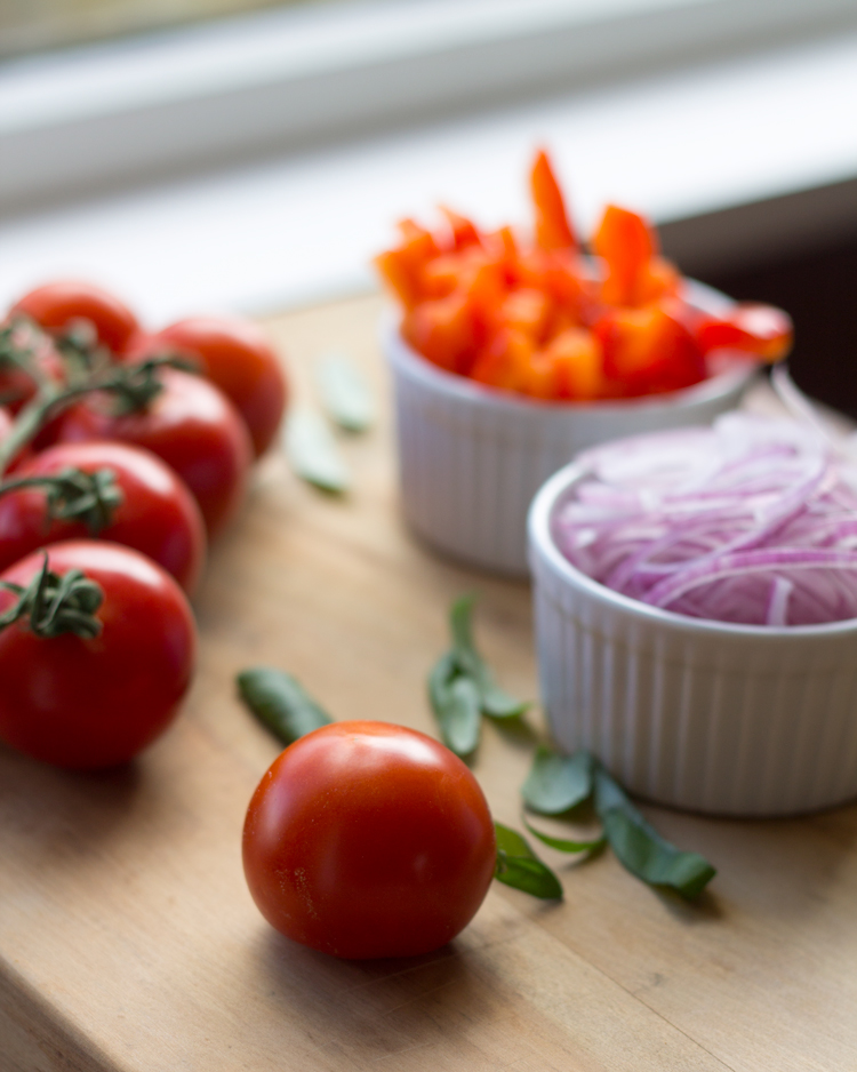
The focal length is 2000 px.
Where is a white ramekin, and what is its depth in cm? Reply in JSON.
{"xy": [512, 448], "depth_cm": 50.2}
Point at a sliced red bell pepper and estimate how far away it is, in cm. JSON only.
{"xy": [550, 208], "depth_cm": 52.0}
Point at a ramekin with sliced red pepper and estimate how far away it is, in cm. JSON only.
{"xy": [563, 306], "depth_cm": 49.9}
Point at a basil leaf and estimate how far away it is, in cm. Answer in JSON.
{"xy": [647, 844], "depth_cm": 41.8}
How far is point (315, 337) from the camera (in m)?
0.637
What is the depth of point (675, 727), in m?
0.424
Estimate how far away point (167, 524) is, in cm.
45.7
